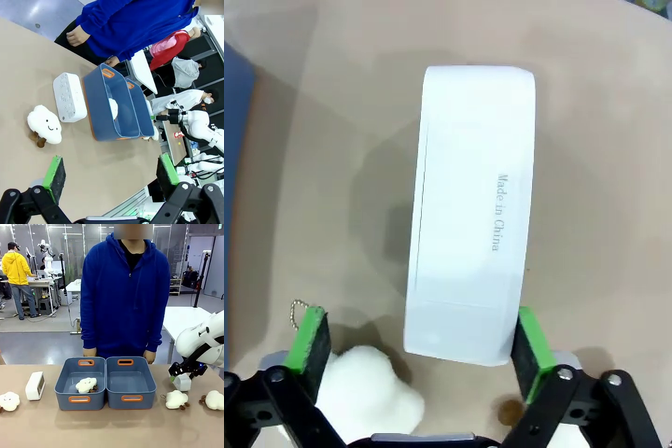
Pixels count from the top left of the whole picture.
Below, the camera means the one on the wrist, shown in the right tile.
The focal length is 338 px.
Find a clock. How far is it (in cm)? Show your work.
Position in the image: (473, 204)
Edge pixels: (413, 209), (529, 219)
Span in the image = √((529 - 413)² + (219 - 209)²) = 116 px
True span ≈ 4.6 cm
Distance = focal length × true span / span in the image = 338 × 4.6 / 116 = 13.4 cm
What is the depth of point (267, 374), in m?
0.091
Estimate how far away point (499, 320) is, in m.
0.130
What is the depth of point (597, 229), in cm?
18.8
